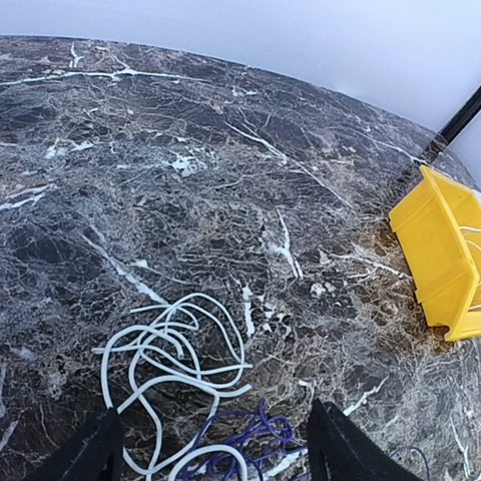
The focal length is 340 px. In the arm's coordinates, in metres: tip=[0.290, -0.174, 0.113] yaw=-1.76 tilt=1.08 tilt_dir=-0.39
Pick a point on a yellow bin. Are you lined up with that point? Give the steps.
Yellow bin: pixel (440, 205)
Where the gripper would land if it went straight down: (152, 438)
Offset right in the image ≈ 0.252 m
Offset up in the image ≈ 0.187 m
Image right, in the arm's axes = (cos(yaw), sin(yaw)) = (cos(-1.76), sin(-1.76)) = (-0.188, -0.982)
Image up, in the arm's axes = (-sin(yaw), cos(yaw)) = (0.982, -0.188)
Move = offset right × image right + offset up × image up = 0.252 × (-0.188, -0.982) + 0.187 × (0.982, -0.188) = (0.136, -0.283) m
Goal = tip + move = (0.290, -0.174) + (0.136, -0.283) = (0.426, -0.457) m
Length of the move = √(0.136² + (-0.283)²) = 0.314 m
Lined up (within 0.02 m)? 0.314 ≥ 0.02, so no
